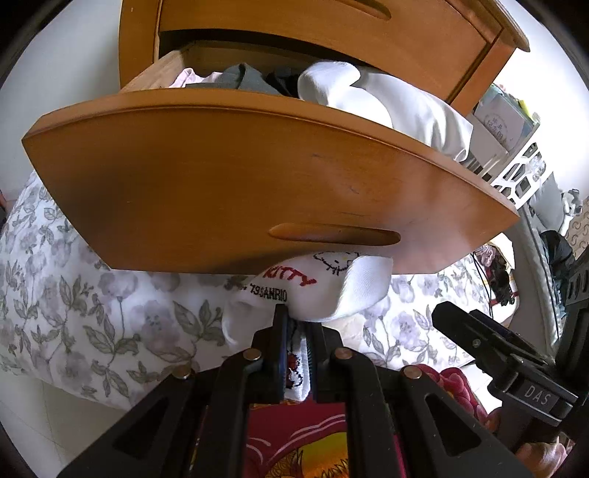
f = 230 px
> If I drew a straight line from the open drawer near (x=257, y=184) to the white sock near (x=324, y=286), how long would it be? Report lengths in m. Just the number.
0.056
> Compare pixel (x=370, y=156) with pixel (x=151, y=348): which one is closer to the camera?
pixel (x=370, y=156)
> Tell me whether pixel (x=323, y=288) is closer to the camera than pixel (x=272, y=103). Return a boolean.
false
